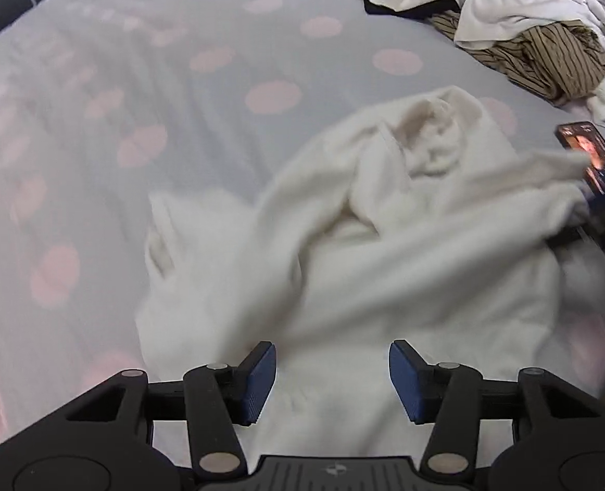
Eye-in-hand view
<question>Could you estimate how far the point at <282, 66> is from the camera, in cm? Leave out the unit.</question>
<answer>50.0</answer>
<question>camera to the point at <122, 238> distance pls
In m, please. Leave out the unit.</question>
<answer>0.371</answer>
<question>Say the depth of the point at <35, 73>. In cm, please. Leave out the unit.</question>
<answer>63.3</answer>
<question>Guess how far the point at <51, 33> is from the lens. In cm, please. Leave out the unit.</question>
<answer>74.6</answer>
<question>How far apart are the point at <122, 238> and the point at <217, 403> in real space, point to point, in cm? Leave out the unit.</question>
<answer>33.4</answer>
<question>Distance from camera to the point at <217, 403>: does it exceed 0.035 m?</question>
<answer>Yes.</answer>
